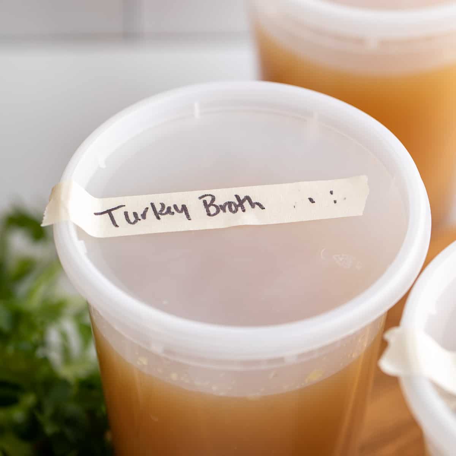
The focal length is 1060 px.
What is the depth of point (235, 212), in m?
0.333
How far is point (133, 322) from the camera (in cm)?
29.7
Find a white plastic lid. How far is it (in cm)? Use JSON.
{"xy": [248, 159], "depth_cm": 35.5}
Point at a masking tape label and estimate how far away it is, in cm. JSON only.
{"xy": [206, 207], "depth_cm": 33.5}
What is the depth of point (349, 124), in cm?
35.0
